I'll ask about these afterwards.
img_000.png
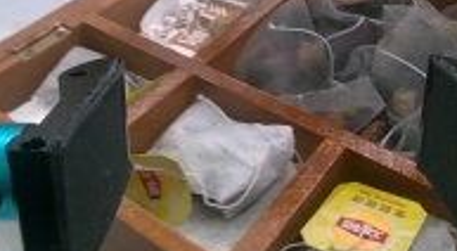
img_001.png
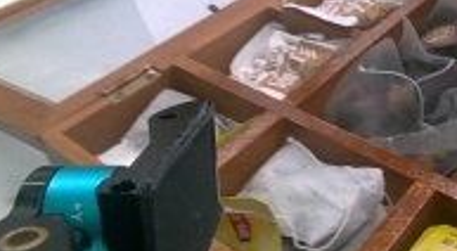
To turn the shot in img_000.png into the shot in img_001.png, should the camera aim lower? No.
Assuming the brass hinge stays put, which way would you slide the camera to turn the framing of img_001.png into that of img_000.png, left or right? Right.
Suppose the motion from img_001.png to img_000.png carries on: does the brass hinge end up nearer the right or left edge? Left.
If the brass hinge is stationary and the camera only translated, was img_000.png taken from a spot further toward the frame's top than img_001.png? No.
